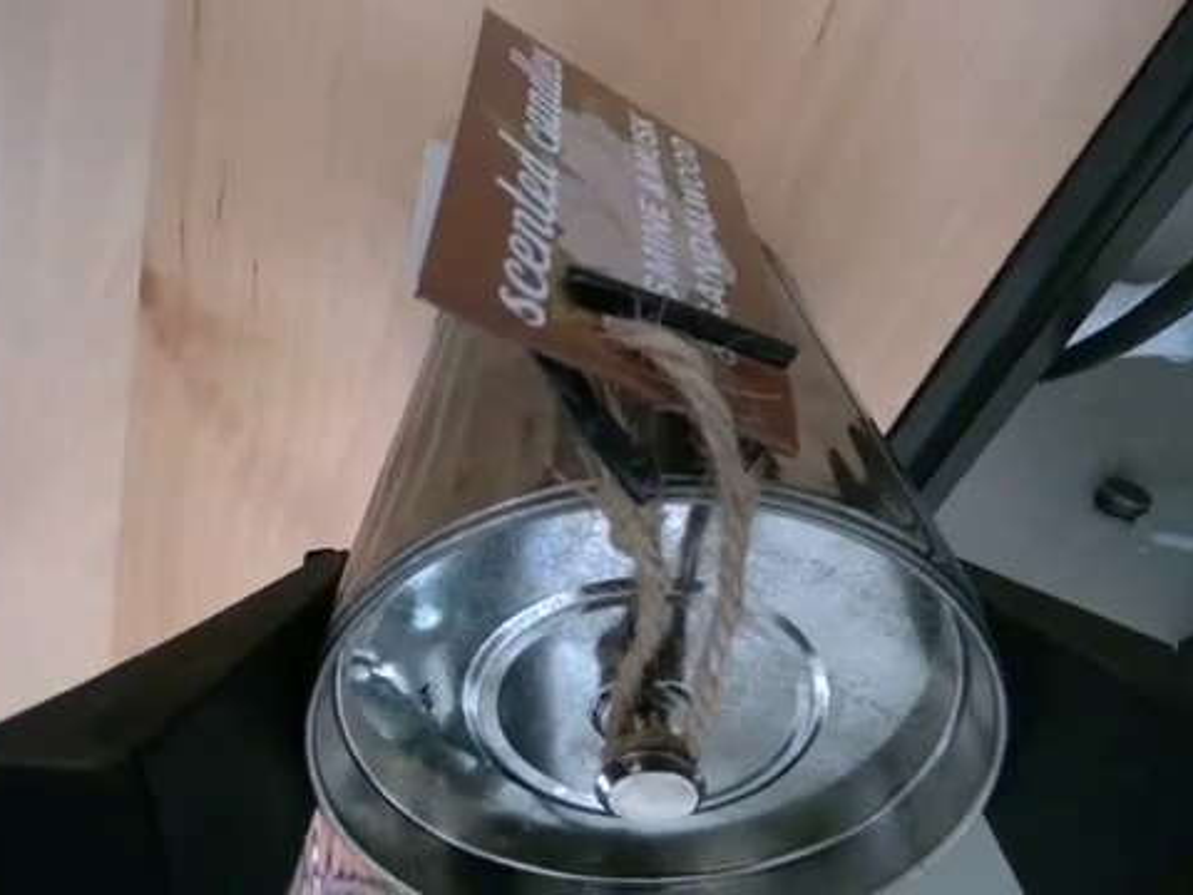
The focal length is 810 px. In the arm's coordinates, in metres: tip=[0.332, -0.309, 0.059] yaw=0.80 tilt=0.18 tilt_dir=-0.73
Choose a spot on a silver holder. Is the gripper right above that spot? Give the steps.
Silver holder: pixel (659, 709)
Where the gripper would land: (642, 596)
Error right in the picture: about -0.001 m
Error up in the picture: about 0.008 m, after correcting for the viewing angle (in raw pixels, the point is below the landing spot)
Picture right, in the arm's axes = (cos(yaw), sin(yaw)) = (cos(0.80), sin(0.80)) = (0.697, 0.717)
Picture up, in the arm's axes = (-sin(yaw), cos(yaw)) = (-0.717, 0.697)
Move = error right * picture right + error up * picture up = -0.001 * (0.697, 0.717) + 0.008 * (-0.717, 0.697) = (-0.006, 0.005) m
Target = tip + move = (0.332, -0.309) + (-0.006, 0.005) = (0.326, -0.304) m
Distance to move = sqrt((-0.006)^2 + 0.005^2) = 0.008 m
Lined up (within 0.02 m)? 0.008 < 0.02, so yes
